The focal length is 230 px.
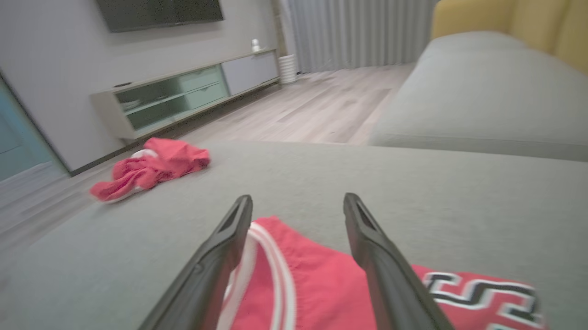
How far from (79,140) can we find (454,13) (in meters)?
3.406

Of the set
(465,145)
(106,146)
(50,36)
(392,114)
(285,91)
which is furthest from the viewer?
(285,91)

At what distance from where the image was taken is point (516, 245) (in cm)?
18.0

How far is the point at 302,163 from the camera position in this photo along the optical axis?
0.375m

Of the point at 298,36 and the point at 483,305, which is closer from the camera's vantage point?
the point at 483,305

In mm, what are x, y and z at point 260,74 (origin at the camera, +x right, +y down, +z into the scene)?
(-403, -1298, 2679)

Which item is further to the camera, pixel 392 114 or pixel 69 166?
pixel 69 166

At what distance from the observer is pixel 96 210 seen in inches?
15.75

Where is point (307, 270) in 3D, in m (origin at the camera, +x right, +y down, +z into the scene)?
(0.010, 0.069, 0.180)

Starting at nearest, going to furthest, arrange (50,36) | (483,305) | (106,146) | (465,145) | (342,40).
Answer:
(483,305)
(465,145)
(50,36)
(106,146)
(342,40)

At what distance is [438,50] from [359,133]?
669mm

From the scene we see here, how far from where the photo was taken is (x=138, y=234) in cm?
30.6

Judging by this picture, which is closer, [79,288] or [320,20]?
[79,288]

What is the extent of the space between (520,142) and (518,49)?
3.353 ft

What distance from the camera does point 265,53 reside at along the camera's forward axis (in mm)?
2686

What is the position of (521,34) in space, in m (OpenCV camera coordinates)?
(1.558, -1.026, 1.450)

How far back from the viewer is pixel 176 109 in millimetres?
2039

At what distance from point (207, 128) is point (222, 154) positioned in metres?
1.796

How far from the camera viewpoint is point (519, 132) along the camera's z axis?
410mm

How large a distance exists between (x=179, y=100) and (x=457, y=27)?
265.8 cm

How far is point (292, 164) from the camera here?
1.240 feet

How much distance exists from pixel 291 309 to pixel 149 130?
2.064 meters

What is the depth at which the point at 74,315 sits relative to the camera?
231 millimetres
